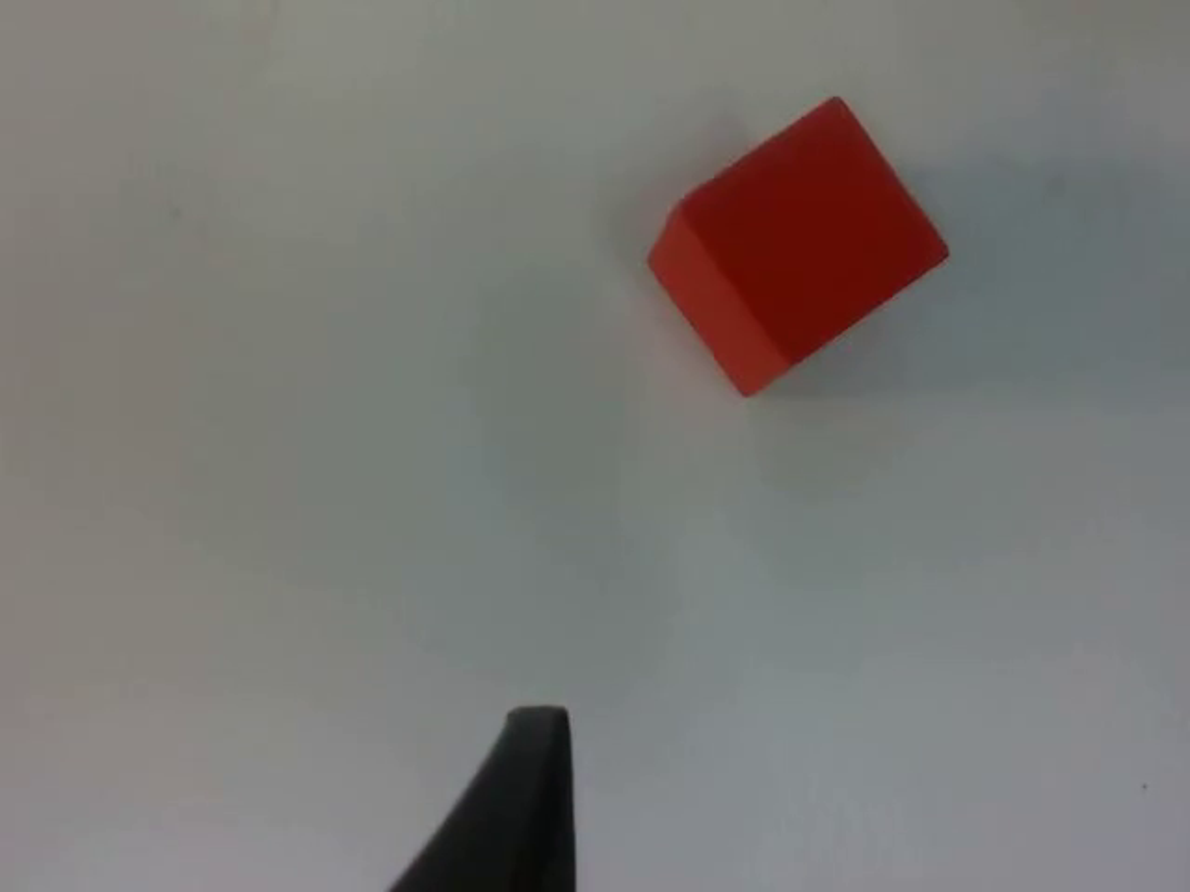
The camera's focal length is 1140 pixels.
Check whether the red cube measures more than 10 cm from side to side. No.
